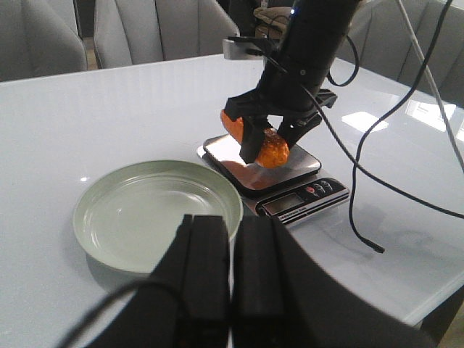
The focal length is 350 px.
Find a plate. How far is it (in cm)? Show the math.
Position in the image: (127, 217)
Opposite edges: (80, 243), (227, 181)
Span in the image = √((227 − 80)² + (243 − 181)²) = 160 px
Actual span ≈ 19.2 cm
Distance = focal length × actual span ÷ span in the image = 350 × 19.2 ÷ 160 = 42.0 cm
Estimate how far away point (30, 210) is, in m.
0.454
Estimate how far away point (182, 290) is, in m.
0.079
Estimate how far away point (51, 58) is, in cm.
99.6
